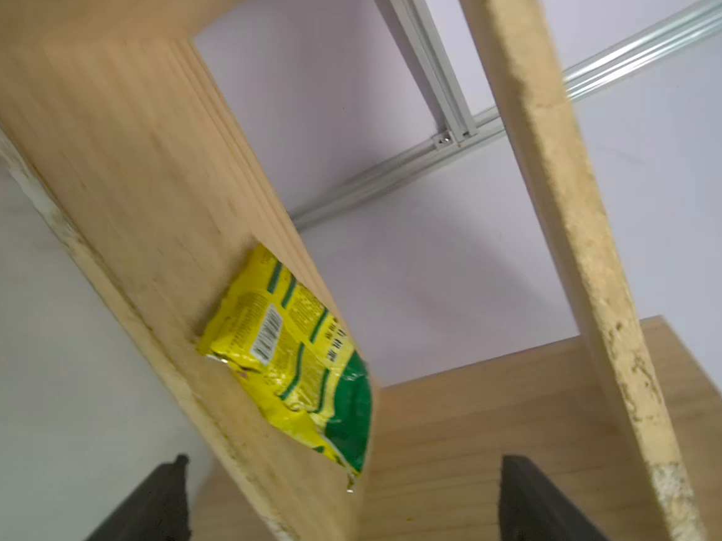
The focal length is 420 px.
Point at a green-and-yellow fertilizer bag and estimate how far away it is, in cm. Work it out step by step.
Location: (274, 333)
Edge pixels: (226, 293), (368, 435)
Apparent span = √((368 − 226)² + (435 − 293)²) = 201 px
True span ≈ 13.7 cm
Depth = focal length × true span ÷ apparent span = 420 × 13.7 ÷ 201 = 28.6 cm
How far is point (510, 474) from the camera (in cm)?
8.9
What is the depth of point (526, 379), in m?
0.373
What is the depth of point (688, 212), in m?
0.428
